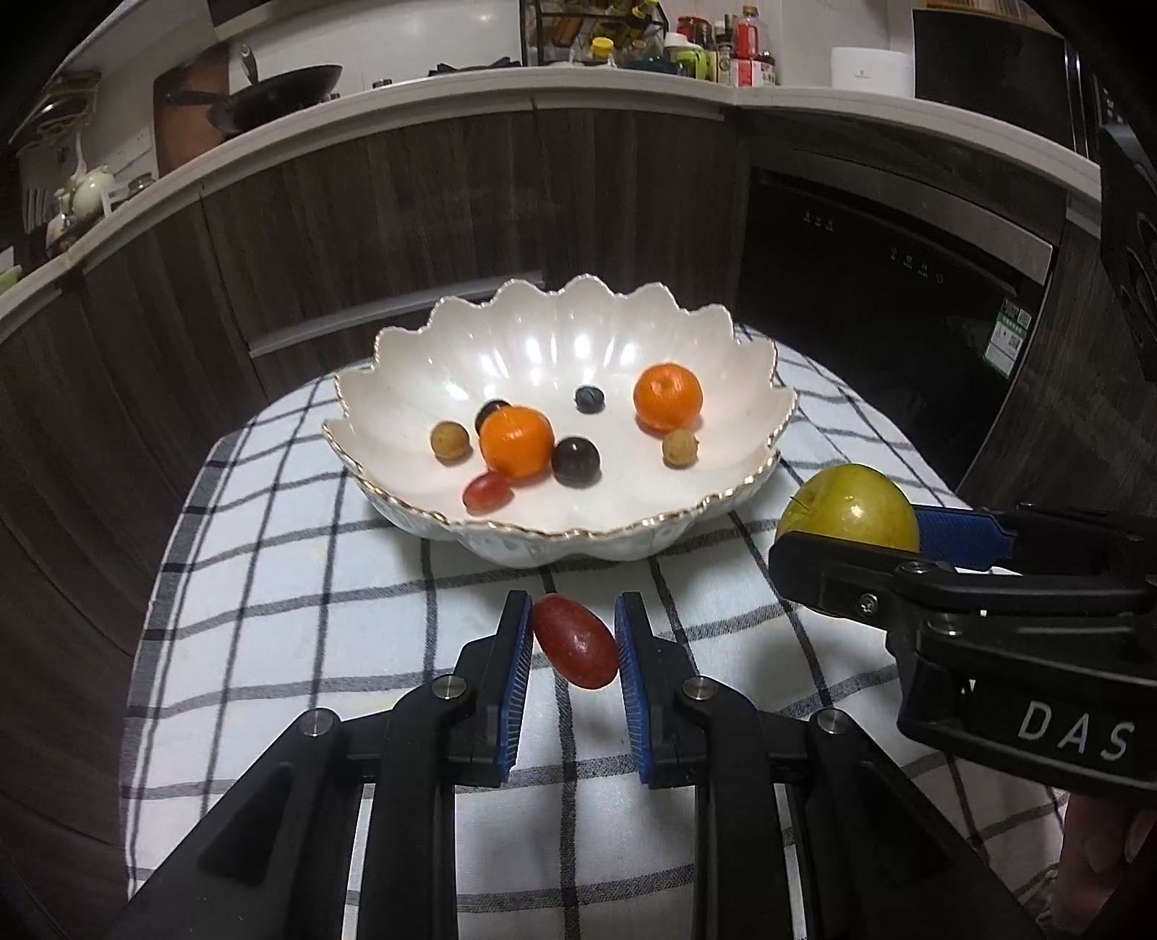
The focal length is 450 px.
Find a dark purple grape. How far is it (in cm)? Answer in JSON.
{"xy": [576, 458], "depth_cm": 25.1}
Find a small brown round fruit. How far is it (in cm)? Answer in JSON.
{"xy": [680, 448], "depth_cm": 25.8}
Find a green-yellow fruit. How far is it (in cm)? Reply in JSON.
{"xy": [850, 500], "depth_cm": 10.5}
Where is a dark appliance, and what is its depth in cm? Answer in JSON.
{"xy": [902, 285], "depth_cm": 42.0}
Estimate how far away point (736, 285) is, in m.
0.809
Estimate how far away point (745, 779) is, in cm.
5.3
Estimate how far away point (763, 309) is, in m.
0.751
